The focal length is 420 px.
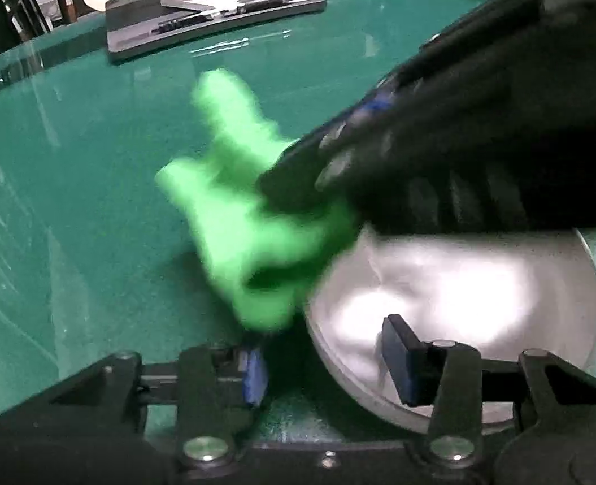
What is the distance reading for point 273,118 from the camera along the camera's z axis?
0.886 feet

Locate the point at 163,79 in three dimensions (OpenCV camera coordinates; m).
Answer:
(-0.110, -0.129, 0.308)

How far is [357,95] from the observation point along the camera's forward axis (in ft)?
0.934

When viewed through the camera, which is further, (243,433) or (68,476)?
(243,433)

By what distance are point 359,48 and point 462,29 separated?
256mm

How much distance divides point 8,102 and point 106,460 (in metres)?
0.394

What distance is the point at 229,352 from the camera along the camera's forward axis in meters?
0.109

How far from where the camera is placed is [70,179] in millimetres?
245

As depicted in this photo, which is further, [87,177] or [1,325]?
[87,177]

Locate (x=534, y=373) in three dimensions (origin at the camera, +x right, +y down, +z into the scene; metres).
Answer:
(0.052, 0.030, 0.080)

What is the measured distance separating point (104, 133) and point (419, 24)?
12.03 inches

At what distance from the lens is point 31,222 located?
0.224 metres

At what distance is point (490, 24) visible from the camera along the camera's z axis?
0.288 ft

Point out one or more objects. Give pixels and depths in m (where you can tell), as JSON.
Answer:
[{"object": "grey monitor stand", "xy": [133, 33], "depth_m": 0.341}, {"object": "shiny metal bowl", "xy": [464, 293], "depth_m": 0.174}, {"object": "cloth", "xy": [256, 225]}]

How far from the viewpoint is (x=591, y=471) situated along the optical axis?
0.044 m

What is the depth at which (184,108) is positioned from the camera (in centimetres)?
28.2

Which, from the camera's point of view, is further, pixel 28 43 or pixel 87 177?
pixel 28 43

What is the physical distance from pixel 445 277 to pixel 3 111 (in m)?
0.388
